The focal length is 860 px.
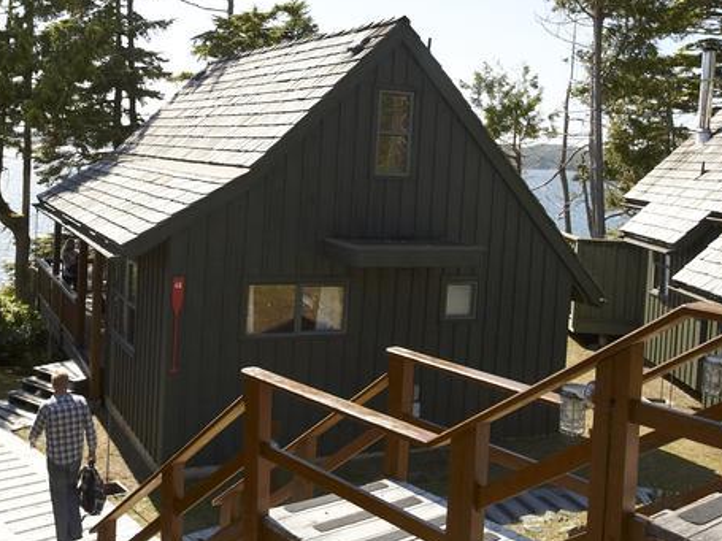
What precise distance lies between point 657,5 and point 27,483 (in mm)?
25955

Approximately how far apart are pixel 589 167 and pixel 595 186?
3.10 m

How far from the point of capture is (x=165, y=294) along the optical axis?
1096 cm

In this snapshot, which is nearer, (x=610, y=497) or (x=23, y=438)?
(x=610, y=497)

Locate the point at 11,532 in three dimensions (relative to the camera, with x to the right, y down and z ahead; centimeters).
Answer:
(-393, 293, 961)

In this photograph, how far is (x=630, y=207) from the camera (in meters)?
20.6

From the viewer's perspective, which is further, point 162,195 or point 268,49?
point 268,49

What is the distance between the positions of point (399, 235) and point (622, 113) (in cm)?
2289

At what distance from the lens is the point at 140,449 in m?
11.9

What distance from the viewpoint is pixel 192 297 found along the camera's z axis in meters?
10.9

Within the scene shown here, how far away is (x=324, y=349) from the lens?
11.9m

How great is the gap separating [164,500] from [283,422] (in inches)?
216

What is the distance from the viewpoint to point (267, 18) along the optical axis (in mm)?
27329

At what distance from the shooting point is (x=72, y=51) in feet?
77.8

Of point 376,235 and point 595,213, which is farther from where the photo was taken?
point 595,213

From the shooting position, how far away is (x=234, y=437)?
11.7 metres

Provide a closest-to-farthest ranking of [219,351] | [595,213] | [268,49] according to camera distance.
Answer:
[219,351] → [268,49] → [595,213]

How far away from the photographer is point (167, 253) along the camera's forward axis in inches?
426

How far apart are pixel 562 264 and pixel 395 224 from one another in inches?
114

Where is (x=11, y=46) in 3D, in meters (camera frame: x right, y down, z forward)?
(-10.21, -6.52, 23.67)

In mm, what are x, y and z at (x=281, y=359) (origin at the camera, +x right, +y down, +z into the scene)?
(-1089, 1162, 11657)

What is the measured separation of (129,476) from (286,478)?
2.29 meters

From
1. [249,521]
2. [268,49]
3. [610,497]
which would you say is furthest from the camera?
[268,49]
